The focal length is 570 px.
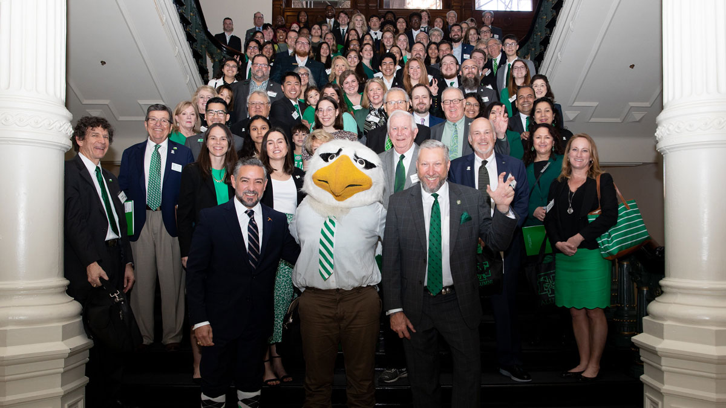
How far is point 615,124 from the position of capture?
845cm

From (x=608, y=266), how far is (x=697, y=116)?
4.14 ft

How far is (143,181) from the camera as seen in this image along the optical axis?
4285 millimetres

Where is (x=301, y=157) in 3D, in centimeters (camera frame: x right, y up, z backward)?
(-48, 37, -448)

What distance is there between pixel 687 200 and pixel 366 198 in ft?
5.65

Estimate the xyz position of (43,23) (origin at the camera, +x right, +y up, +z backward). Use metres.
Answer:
(-1.71, 0.97, -3.04)

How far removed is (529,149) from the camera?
15.6 feet

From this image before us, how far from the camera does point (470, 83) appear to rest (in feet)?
20.6

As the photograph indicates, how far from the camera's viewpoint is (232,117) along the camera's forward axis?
243 inches

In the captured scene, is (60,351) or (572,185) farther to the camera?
(572,185)

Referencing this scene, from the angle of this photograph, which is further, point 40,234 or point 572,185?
point 572,185

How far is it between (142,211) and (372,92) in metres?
2.30

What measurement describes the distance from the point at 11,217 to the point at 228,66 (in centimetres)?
446

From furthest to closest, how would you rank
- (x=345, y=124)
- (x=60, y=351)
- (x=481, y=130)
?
(x=345, y=124) → (x=481, y=130) → (x=60, y=351)

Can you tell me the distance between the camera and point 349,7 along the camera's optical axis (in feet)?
44.7

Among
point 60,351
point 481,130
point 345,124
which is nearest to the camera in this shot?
point 60,351

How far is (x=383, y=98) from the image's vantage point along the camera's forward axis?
15.7 feet

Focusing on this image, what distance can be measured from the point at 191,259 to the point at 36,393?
99 cm

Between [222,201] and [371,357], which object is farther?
[222,201]

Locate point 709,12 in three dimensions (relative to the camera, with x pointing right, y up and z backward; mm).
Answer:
(1861, 1027, -3049)

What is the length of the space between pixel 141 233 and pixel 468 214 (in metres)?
2.49

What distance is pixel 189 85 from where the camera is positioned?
326 inches

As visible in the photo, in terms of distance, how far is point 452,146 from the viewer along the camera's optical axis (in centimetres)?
456
